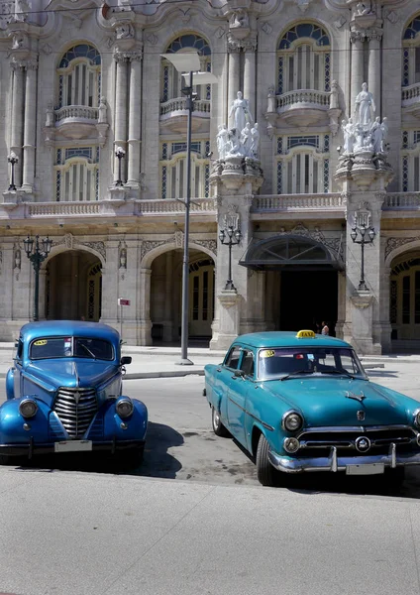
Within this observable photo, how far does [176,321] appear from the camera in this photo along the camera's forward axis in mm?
34281

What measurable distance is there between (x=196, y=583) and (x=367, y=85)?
1130 inches

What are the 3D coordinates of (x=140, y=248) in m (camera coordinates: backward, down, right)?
(-30.56, -2.50, -3.56)

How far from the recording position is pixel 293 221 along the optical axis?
2855cm

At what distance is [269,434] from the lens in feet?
21.5

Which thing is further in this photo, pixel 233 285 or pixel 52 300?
pixel 52 300

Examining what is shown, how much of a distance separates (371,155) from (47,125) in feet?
56.2

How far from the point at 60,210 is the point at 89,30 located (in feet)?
33.7

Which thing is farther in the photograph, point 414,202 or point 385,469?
point 414,202

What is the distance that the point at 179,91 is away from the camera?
31.3 meters

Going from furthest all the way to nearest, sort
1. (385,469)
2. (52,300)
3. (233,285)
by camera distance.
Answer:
1. (52,300)
2. (233,285)
3. (385,469)

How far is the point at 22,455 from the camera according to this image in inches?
293

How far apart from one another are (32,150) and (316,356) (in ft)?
93.8

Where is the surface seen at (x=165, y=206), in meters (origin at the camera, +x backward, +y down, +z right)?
(-30.05, -4.54, -2.21)

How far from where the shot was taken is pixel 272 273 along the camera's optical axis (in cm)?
3166

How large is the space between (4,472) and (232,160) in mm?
22799

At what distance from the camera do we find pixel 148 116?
31.6 meters

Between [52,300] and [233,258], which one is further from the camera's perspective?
[52,300]

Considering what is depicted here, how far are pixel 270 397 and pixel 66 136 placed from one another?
28.7 meters

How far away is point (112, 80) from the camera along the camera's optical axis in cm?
3203

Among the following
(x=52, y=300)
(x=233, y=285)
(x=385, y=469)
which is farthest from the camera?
(x=52, y=300)

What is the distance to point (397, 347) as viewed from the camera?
30766 mm

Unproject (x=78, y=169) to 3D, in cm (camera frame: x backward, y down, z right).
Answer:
(-3256, -696, -712)
